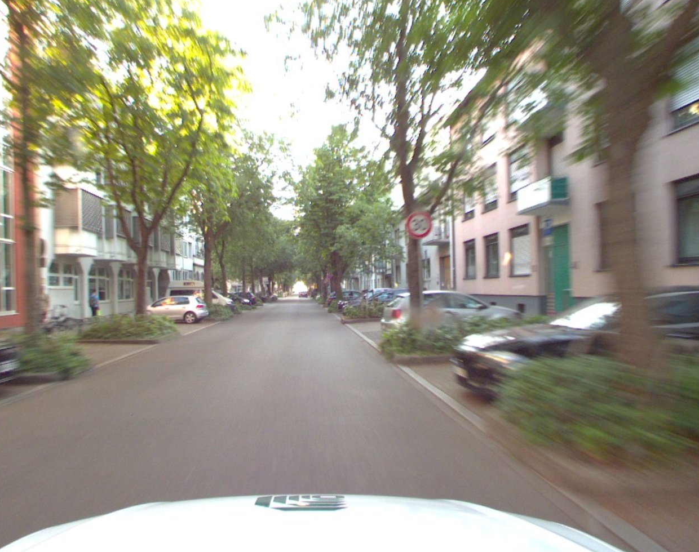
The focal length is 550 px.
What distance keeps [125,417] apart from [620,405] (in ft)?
17.3

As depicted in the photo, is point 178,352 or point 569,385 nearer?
point 569,385

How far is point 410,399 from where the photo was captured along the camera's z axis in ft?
25.3

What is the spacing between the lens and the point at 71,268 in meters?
26.1

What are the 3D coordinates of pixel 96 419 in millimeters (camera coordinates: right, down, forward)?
(-3158, 1759, 6450)

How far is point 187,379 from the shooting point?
30.9ft

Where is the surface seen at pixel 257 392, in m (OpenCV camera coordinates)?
(-1.42, 1.73, 8.09)

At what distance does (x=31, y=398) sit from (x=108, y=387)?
118cm

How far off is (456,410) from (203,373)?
5.11 metres

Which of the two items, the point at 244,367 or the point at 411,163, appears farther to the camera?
the point at 411,163

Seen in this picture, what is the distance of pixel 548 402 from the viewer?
4.68m

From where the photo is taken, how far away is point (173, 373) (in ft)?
33.9

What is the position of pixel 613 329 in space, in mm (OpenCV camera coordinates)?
(2245, 460, 4995)

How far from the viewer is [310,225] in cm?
4086

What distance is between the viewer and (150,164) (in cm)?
1309

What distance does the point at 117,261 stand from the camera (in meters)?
30.7

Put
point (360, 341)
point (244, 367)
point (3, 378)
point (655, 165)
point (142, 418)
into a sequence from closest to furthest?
point (142, 418) → point (3, 378) → point (244, 367) → point (655, 165) → point (360, 341)

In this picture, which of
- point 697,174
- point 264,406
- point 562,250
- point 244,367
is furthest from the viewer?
point 562,250

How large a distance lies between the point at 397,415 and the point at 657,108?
413 cm

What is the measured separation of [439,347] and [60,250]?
19208mm

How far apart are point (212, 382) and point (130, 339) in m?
8.98

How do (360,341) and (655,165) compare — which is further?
(360,341)

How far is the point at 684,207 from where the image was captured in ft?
44.4
